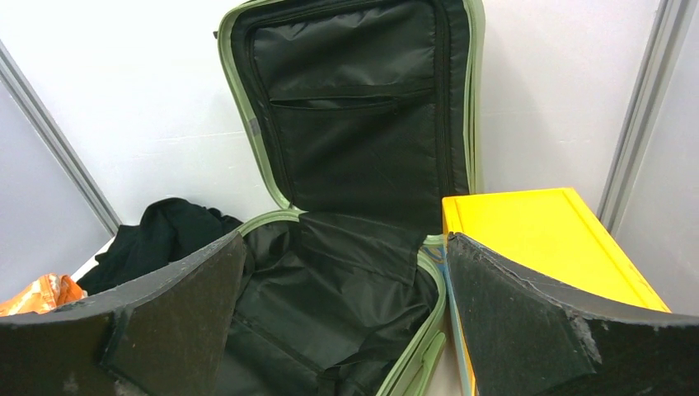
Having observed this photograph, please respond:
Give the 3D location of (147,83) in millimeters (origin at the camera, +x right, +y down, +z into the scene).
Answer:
(-413, -239, 731)

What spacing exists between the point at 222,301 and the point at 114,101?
835 mm

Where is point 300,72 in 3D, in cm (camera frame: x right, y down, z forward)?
(-7.3, -19.6, 54.9)

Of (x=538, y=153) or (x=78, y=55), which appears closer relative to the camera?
(x=538, y=153)

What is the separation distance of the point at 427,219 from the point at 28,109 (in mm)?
898

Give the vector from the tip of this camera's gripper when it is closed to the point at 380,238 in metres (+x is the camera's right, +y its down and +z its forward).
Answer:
(0.056, 0.047, 0.441)

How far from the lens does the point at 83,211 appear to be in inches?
36.13

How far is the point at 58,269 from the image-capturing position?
858 millimetres

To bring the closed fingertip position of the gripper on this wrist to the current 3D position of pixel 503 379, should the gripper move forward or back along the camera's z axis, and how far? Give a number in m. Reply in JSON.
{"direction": "back", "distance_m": 0.054}

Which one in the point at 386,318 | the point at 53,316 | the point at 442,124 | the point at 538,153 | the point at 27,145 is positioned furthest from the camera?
the point at 27,145

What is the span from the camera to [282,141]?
0.66m

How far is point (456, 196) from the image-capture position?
0.47 m

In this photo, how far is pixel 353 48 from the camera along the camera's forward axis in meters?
0.48

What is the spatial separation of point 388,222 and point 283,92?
27.7 centimetres

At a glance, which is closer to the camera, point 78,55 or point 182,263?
point 182,263

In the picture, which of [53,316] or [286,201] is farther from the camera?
[286,201]

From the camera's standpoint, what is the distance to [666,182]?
522 millimetres

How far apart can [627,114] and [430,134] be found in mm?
364

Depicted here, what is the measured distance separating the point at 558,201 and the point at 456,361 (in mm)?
253

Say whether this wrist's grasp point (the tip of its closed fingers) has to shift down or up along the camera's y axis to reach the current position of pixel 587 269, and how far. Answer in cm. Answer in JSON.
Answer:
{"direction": "down", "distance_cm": 5.0}

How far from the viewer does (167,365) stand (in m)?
0.09

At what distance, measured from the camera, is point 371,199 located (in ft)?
1.99

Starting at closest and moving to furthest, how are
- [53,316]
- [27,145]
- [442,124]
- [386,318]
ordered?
[53,316], [442,124], [386,318], [27,145]

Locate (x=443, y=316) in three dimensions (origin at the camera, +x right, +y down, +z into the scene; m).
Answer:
(0.126, 0.153, 0.466)

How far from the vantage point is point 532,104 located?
0.60 metres

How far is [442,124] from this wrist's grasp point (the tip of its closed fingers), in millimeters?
359

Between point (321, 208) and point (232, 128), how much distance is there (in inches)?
10.35
